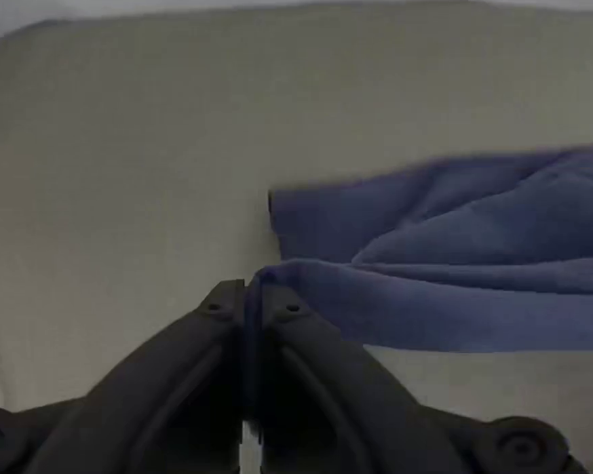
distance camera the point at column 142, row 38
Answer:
23.9 in
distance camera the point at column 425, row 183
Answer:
14.4 in
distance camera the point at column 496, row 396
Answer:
10.5 in
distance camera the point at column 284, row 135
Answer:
17.2 in
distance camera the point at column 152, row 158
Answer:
16.5 in
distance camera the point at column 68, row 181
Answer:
15.7 in
